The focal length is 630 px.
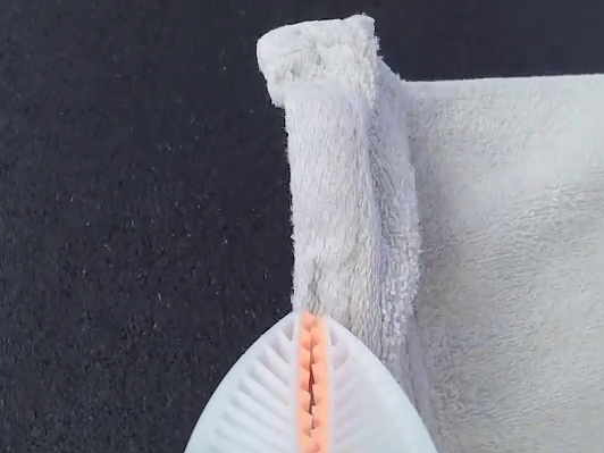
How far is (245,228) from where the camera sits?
0.182 metres

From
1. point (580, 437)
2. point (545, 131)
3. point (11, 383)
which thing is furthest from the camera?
point (545, 131)

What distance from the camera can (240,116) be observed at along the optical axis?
7.49 inches

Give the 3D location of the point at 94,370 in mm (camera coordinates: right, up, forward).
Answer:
(-59, -41, 165)

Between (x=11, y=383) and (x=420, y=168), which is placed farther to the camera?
(x=420, y=168)

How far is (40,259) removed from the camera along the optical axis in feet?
0.554

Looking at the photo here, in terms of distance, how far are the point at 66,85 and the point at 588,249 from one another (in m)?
0.183

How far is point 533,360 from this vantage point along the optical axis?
18.2 cm

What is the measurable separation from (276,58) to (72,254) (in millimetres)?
81

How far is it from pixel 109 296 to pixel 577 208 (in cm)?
15.5

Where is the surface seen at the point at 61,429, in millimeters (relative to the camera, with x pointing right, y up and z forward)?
(-70, -59, 159)

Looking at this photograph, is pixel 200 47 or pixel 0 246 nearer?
pixel 0 246

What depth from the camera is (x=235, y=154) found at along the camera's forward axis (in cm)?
18.7

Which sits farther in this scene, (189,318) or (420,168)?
(420,168)

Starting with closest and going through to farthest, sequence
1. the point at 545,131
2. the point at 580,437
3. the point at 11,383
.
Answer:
the point at 11,383 < the point at 580,437 < the point at 545,131

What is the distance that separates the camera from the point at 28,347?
16.2 cm

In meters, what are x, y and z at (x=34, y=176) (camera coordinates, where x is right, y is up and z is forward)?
(-0.081, 0.015, 0.174)

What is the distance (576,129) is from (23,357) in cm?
20.2

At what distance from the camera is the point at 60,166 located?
0.176 m

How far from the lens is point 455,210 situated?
19.2cm

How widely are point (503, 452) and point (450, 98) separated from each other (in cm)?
11.7

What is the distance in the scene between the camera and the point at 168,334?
0.563 ft
